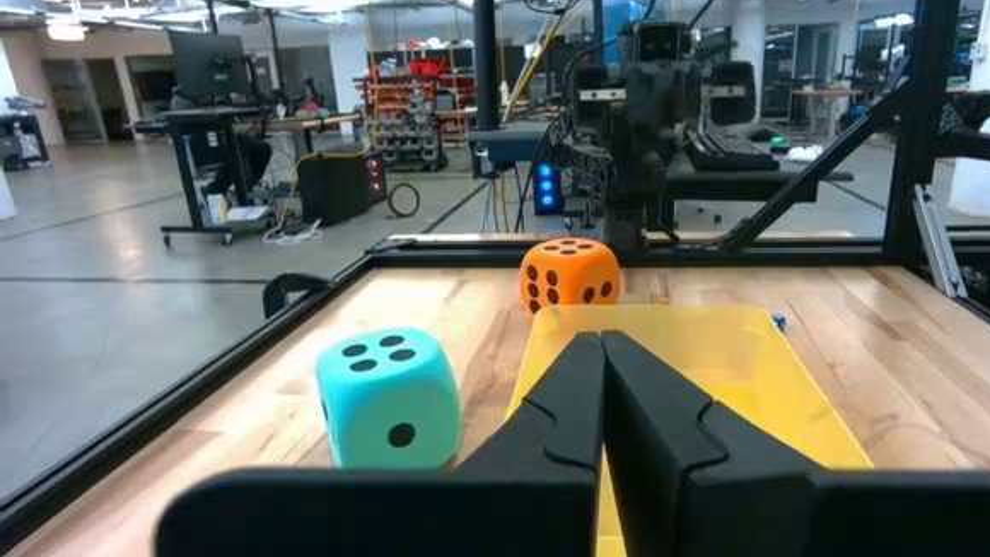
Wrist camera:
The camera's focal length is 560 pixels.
[request] Is it wrong to say the orange die at x=570, y=272 isn't to the right of the teal die at x=388, y=392?
[reply] yes
[request] Pulling the yellow tray at x=722, y=344 toward the side edge of the photo it's closest to: right or left?
[reply] right
[request] Is the left half of the image free of the part of the yellow tray at x=722, y=344?
[reply] yes
[request] Taking the top-left corner as the origin, which would have the maximum y pixel coordinate, the orange die at x=570, y=272 or the teal die at x=388, y=392?
[reply] the teal die
[request] Considering only the teal die at x=388, y=392 and the orange die at x=570, y=272, is the teal die at x=388, y=392 in the background or the foreground?
[reply] the foreground
[request] With equal real widths, which would appear narrower in the image: the teal die at x=388, y=392 or the orange die at x=570, y=272?
[reply] the orange die
